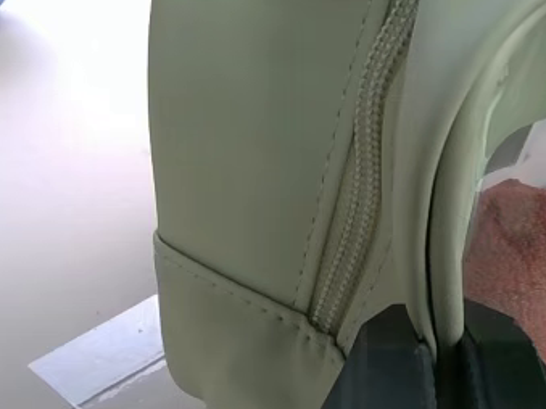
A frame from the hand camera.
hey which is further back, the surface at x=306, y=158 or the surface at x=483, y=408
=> My answer is the surface at x=306, y=158.
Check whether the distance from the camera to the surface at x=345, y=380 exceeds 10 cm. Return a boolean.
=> false
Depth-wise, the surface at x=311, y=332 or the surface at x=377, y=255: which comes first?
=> Closer: the surface at x=377, y=255
